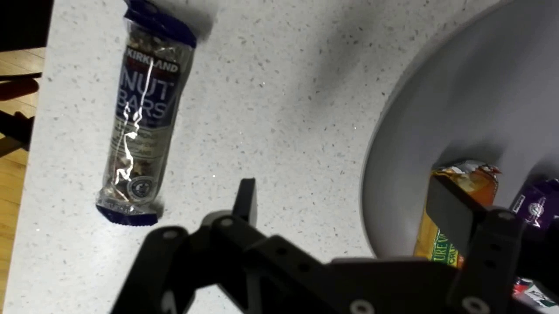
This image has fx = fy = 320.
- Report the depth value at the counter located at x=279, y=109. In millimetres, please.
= 223
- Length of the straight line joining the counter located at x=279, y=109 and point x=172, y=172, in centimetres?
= 9.3
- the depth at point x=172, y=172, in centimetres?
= 23.8
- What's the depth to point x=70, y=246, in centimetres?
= 26.0
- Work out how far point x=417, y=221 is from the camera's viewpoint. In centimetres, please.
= 26.1
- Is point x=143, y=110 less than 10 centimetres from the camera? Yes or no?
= no
